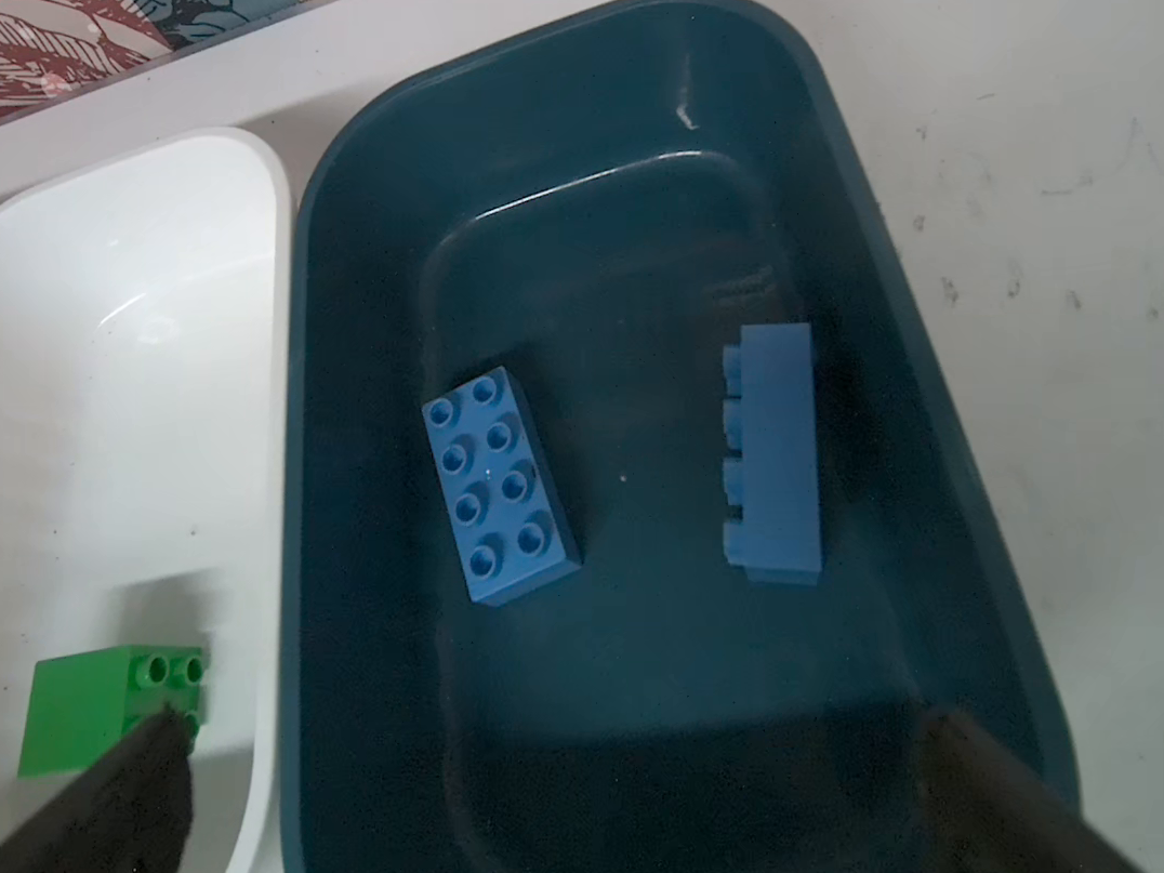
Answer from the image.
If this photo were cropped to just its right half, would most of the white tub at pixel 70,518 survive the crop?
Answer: no
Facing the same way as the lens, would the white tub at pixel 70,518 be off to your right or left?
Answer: left
